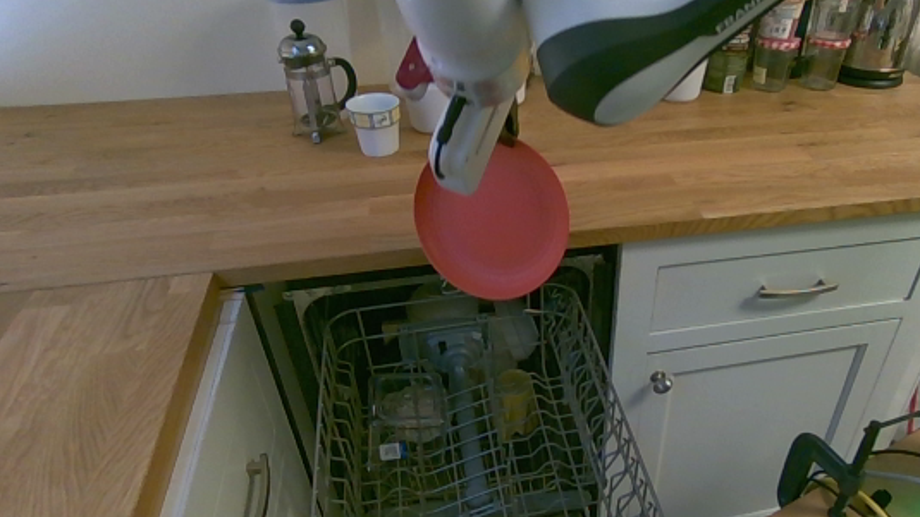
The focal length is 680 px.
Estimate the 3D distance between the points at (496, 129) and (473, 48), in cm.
15.3
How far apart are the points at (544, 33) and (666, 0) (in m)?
0.08
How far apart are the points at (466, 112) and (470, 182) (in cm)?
6.8
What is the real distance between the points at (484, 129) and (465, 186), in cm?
5.5
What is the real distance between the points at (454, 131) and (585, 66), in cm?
18.1
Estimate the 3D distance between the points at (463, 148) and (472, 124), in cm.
2.3
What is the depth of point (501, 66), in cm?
53.8
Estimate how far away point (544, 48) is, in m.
0.47
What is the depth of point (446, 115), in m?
0.58
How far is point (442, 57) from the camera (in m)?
0.52
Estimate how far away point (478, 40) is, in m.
0.49
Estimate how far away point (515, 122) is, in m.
0.73
